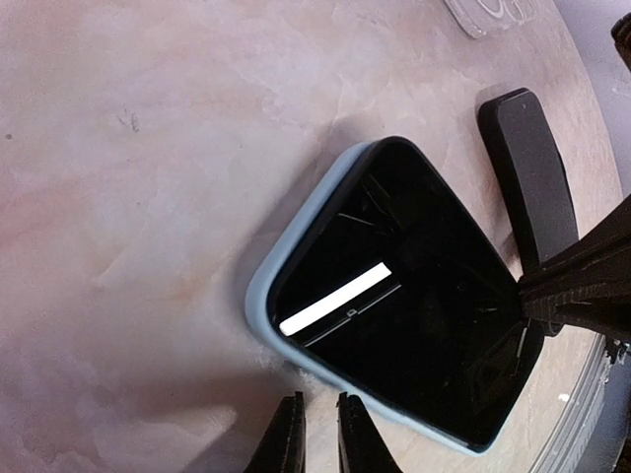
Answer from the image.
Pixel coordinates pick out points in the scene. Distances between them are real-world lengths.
line length the point at (369, 255) to the point at (114, 415): 88mm
line length the point at (563, 123) to the point at (544, 181): 129mm
line length the point at (481, 378) to the point at (476, 117): 129mm
depth to the point at (114, 415): 74mm
the point at (563, 123) camera range: 245mm
the point at (476, 117) depth: 163mm
